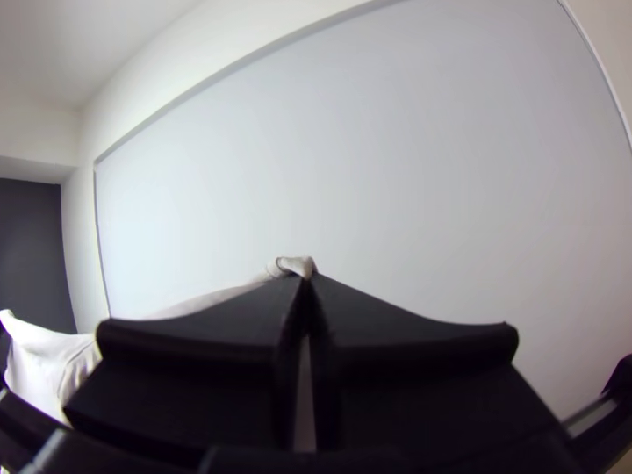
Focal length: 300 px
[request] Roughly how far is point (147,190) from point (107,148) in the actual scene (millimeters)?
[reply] Straight line: 390 millimeters.
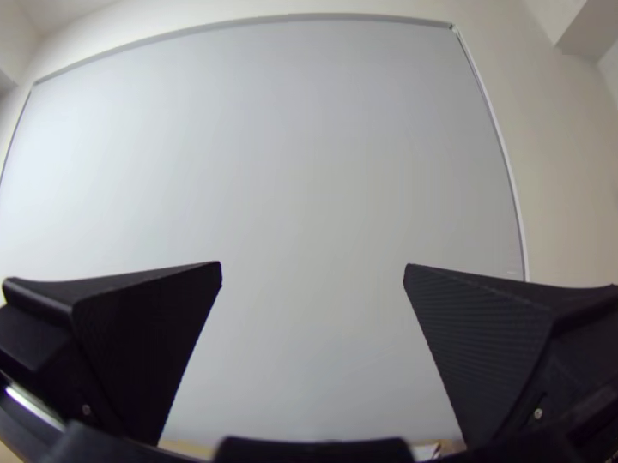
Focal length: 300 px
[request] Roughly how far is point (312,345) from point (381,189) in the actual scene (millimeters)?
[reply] Straight line: 385 millimeters.
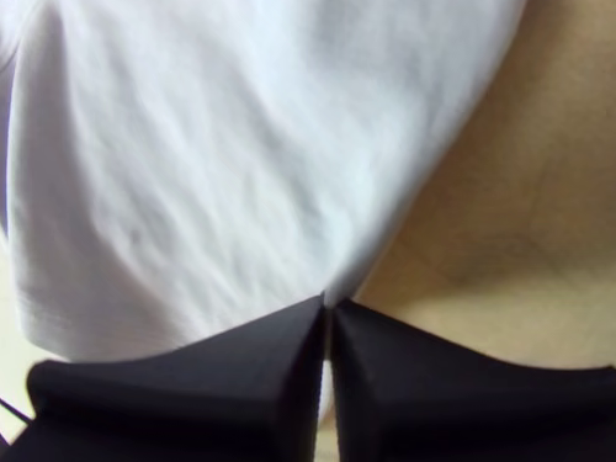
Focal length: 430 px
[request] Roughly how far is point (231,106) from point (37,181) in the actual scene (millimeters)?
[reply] Straight line: 83 millimeters.
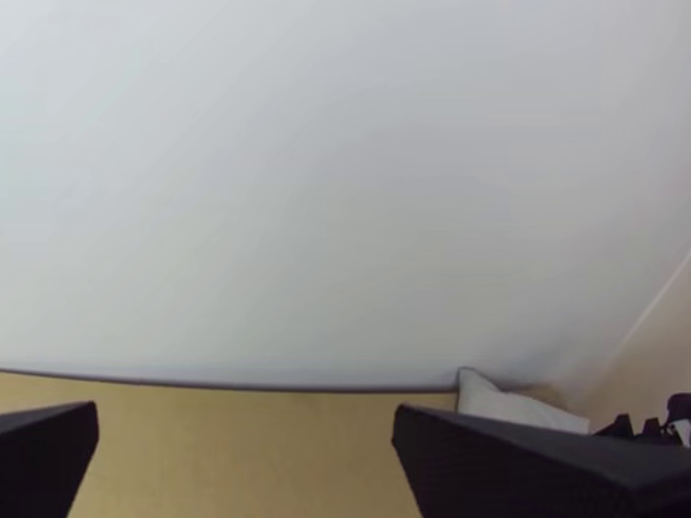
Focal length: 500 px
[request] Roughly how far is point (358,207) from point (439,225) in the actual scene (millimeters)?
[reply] Straight line: 124 millimeters.
